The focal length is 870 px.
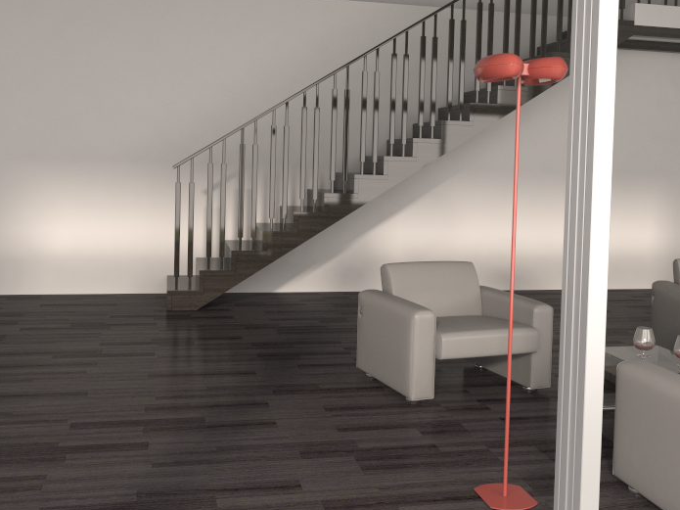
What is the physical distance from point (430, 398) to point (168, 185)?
446 cm

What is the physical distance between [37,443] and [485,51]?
647 cm

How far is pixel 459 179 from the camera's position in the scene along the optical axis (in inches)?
361

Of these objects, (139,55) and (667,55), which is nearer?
(139,55)

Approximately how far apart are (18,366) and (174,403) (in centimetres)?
137

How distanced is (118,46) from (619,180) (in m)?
5.52

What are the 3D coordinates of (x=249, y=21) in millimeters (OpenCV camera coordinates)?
(-899, -2333, 8581)

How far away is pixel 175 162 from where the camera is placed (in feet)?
28.2

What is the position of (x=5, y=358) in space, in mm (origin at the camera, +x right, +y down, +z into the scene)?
(-2188, 673, 5875)

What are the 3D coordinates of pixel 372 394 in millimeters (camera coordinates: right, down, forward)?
(192, 811, 5144)

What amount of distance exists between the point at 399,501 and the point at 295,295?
209 inches

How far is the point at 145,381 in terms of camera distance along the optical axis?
5357 millimetres

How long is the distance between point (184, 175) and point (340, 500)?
5596 millimetres

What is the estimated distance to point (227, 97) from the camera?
8623mm

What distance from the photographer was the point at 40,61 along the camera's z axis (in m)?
8.26

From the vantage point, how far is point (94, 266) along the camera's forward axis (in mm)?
8568

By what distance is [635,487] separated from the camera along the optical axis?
3579 mm

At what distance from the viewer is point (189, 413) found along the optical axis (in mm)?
4709

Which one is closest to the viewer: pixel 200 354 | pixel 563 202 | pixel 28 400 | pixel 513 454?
pixel 513 454

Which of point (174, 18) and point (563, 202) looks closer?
point (174, 18)

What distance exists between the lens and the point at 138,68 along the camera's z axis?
8.43 metres

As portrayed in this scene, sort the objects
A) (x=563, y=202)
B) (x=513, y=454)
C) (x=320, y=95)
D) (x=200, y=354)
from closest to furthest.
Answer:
(x=513, y=454) → (x=200, y=354) → (x=320, y=95) → (x=563, y=202)

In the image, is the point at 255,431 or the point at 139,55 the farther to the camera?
the point at 139,55
